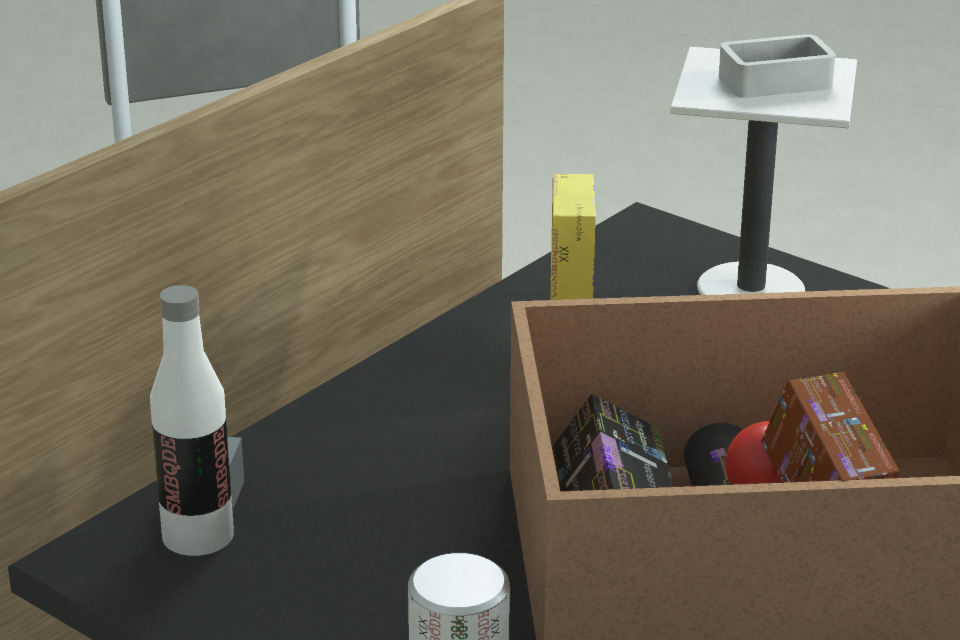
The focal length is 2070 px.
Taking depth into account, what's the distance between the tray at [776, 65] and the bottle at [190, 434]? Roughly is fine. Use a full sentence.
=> Between the tray at [776, 65] and the bottle at [190, 434], the distance is 0.7 metres.
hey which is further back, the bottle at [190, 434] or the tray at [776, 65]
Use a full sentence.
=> Of the bottle at [190, 434] and the tray at [776, 65], the camera is farther from the tray.
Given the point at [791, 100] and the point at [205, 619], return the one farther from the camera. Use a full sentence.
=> Out of the point at [791, 100] and the point at [205, 619], the one further from the camera is the point at [791, 100].
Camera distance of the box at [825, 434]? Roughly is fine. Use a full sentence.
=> In camera coordinates, the box at [825, 434] has a depth of 1.5 metres.
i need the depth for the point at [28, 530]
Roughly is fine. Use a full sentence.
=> The estimated depth of the point at [28, 530] from the camera is 2.0 metres.
